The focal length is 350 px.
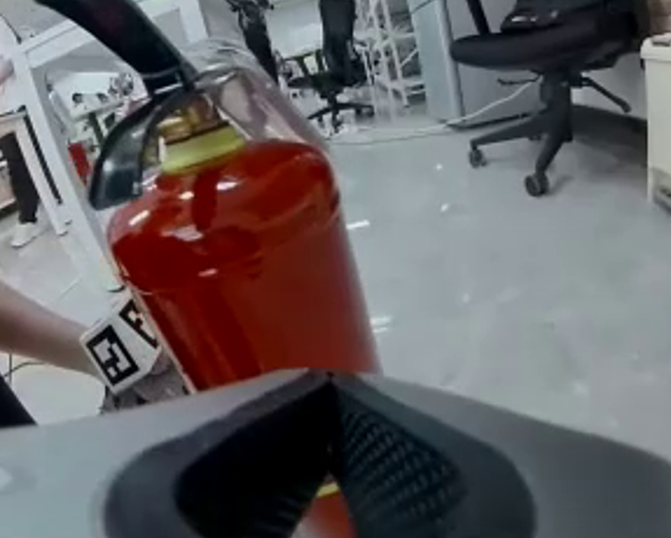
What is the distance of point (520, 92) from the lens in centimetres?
151.8

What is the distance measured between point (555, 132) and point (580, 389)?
830 millimetres

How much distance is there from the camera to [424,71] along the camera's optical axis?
185.4 cm

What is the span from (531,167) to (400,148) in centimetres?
71.7

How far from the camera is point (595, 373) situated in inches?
17.36

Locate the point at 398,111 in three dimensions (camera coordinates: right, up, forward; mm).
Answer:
(508, 1236, 2575)

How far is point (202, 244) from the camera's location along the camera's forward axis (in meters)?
0.14

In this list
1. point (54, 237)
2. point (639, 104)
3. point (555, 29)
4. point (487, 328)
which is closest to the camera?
point (487, 328)

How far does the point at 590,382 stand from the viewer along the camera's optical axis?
1.421 feet

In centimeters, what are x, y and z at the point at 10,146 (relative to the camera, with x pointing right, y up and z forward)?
(-201.4, 66.0, 162.0)

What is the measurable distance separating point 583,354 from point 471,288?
24.4cm

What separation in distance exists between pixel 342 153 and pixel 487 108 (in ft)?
2.58

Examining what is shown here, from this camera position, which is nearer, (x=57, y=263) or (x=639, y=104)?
(x=639, y=104)

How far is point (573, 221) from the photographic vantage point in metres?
0.76

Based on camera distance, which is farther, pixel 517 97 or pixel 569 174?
pixel 517 97

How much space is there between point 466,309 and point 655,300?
0.34m

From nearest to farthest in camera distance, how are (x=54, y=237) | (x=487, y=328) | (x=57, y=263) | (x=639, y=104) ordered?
(x=487, y=328), (x=639, y=104), (x=57, y=263), (x=54, y=237)

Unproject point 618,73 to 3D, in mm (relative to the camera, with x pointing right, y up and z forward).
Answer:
(1014, 642, 921)

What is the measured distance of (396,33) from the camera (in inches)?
101.02

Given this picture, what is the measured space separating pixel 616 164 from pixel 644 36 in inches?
16.20

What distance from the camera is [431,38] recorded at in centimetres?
155.6

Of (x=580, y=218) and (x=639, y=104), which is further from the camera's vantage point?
(x=639, y=104)

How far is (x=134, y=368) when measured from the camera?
0.31 m
